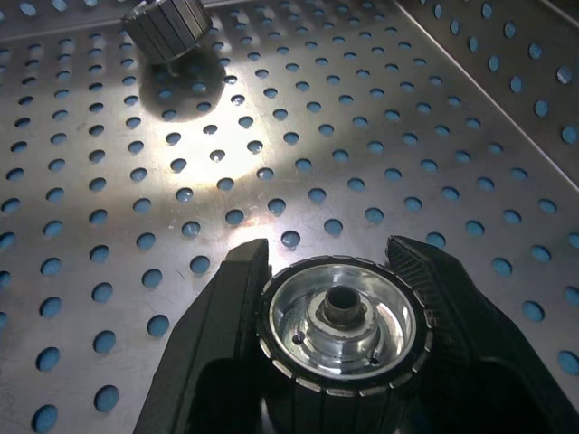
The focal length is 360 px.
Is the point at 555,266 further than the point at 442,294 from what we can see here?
Yes

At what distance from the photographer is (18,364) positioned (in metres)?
0.101

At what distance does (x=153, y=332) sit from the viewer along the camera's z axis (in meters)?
0.107

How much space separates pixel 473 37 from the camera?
17.3 centimetres

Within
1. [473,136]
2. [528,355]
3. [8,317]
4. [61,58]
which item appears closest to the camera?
[528,355]

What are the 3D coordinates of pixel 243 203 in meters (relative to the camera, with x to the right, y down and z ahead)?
(-0.018, -0.006, 0.134)

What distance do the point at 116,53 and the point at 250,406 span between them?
0.195 metres

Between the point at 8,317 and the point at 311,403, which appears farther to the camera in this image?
the point at 8,317

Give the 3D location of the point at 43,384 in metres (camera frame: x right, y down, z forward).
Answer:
(-0.069, 0.046, 0.098)

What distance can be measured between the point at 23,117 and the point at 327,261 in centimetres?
16.1

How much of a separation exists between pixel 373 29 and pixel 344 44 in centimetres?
2.5

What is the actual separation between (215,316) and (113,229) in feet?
0.257

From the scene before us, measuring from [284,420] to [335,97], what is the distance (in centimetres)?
13.9

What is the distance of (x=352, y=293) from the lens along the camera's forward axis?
3.02 inches

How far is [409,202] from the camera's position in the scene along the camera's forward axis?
136 millimetres

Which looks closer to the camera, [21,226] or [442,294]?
[442,294]

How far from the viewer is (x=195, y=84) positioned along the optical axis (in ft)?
0.575

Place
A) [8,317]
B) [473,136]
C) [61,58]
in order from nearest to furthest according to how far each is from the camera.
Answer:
[8,317], [473,136], [61,58]

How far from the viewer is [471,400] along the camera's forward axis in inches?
2.48

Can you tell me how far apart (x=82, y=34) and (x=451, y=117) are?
204 millimetres

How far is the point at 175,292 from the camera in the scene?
0.113 metres

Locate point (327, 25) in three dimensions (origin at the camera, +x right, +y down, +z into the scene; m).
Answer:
(0.022, -0.116, 0.209)

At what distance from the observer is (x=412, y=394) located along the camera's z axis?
73 mm
